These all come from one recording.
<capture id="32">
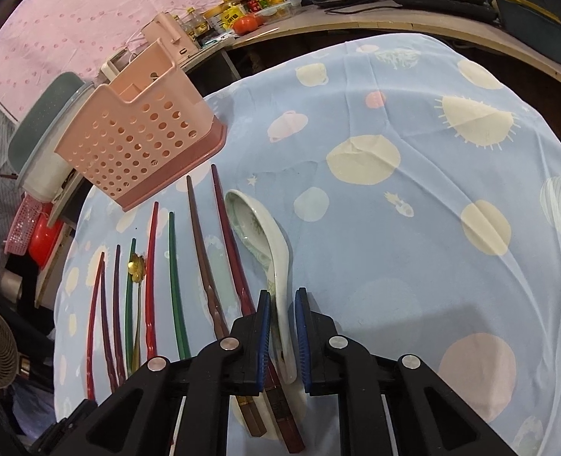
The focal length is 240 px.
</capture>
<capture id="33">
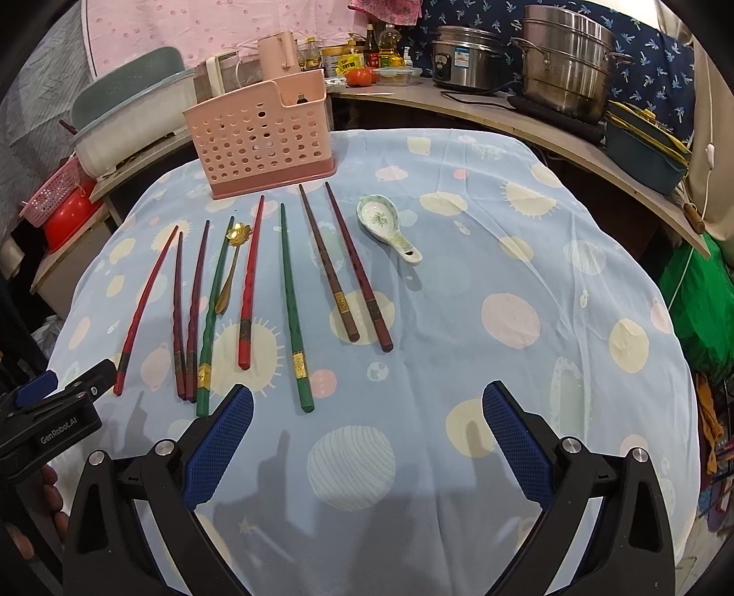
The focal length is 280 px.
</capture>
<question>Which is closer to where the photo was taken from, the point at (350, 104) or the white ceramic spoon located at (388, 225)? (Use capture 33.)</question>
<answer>white ceramic spoon located at (388, 225)</answer>
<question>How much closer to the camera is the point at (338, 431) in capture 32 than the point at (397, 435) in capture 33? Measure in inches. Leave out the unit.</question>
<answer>2.7</answer>
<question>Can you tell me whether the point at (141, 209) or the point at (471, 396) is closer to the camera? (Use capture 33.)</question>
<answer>point at (471, 396)</answer>
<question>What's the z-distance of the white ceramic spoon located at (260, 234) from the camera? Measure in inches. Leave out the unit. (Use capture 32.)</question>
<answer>6.0</answer>
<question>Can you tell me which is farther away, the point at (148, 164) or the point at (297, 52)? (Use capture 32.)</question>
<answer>point at (297, 52)</answer>
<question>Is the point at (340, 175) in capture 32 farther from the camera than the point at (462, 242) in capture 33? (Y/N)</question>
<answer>N</answer>
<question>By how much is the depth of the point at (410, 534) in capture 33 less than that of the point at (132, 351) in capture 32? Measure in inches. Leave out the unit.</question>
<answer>1.7</answer>
